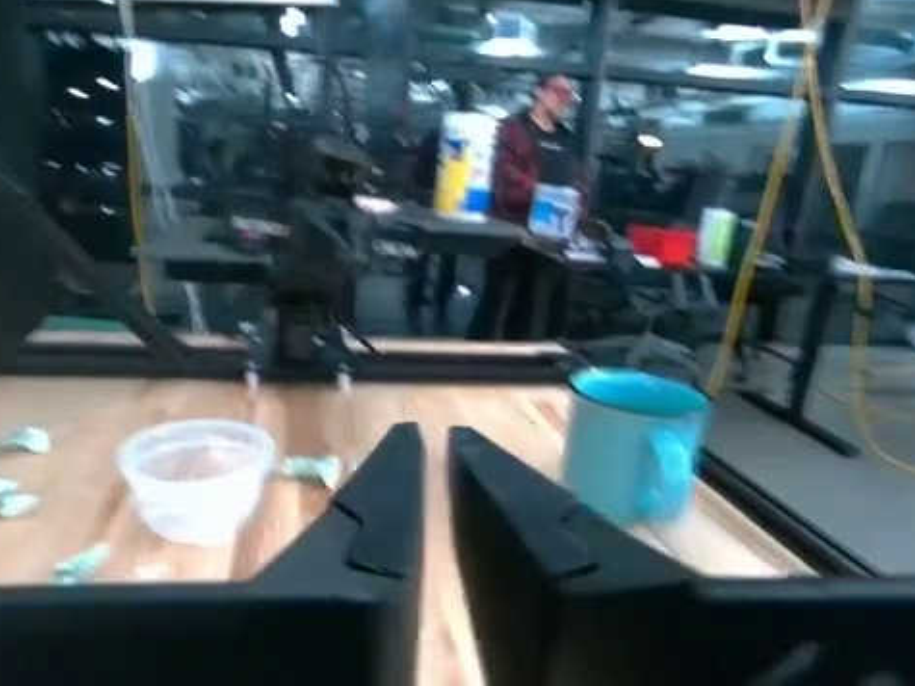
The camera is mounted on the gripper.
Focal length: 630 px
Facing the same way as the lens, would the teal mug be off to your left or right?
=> right
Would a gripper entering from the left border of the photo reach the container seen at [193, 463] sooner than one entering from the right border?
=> yes
